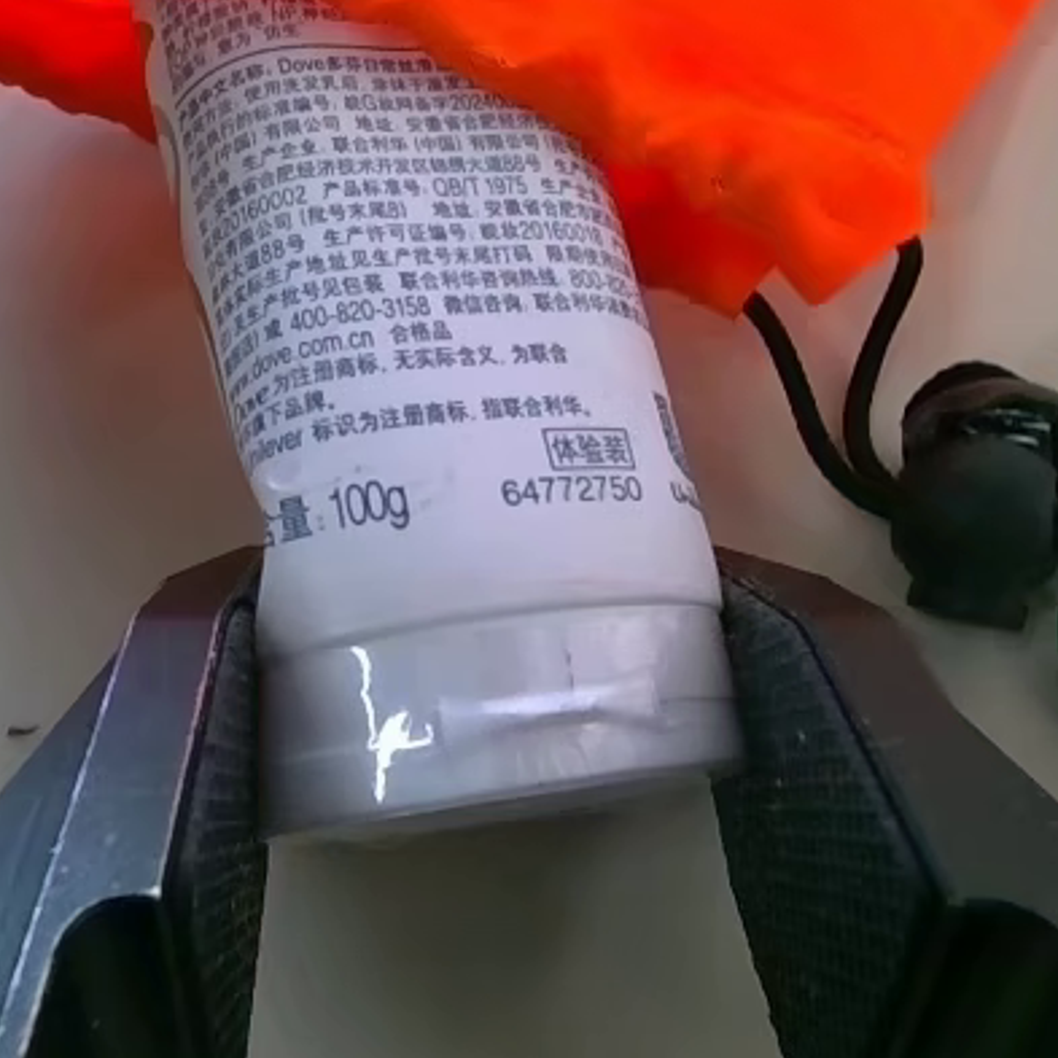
### Compared to 1.6 centimetres, is the white tube wider?
yes

### From this vantage point, how far off is the orange fabric? Reply in plain English.
About 10.1 centimetres from the camera.

